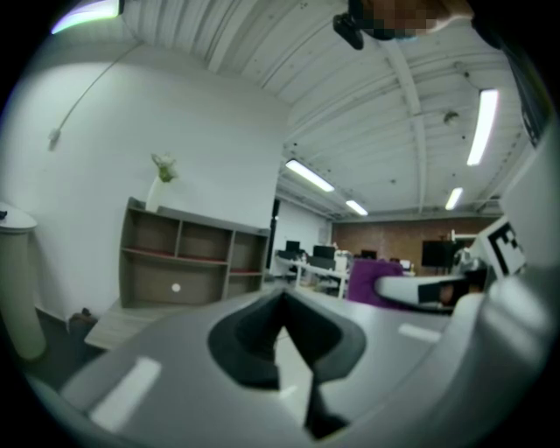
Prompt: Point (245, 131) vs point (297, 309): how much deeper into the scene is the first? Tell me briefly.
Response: 34.5 inches.

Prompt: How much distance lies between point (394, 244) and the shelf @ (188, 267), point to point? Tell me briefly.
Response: About 215.1 inches apart.

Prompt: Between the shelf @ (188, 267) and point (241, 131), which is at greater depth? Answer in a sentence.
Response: Point (241, 131) is further.

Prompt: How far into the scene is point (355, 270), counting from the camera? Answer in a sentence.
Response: It's about 6.3 inches away.

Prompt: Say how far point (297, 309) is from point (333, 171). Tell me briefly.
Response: Approximately 117.3 inches.

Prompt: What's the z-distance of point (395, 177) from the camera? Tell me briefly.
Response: 86.6 inches from the camera.

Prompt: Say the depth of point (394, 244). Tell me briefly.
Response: Approximately 147.3 inches.

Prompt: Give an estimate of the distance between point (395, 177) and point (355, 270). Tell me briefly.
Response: Somewhere around 129.8 inches.

